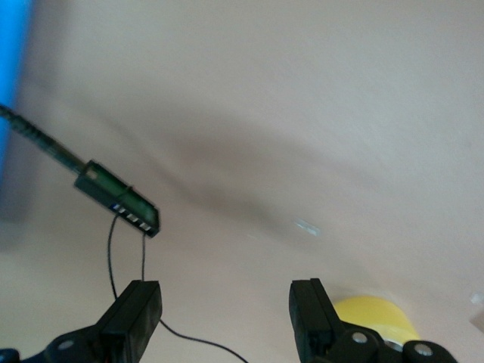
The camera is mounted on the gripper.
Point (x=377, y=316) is 0.024 m above the table.
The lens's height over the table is 0.305 m.
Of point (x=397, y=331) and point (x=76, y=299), point (x=397, y=331) is higher.
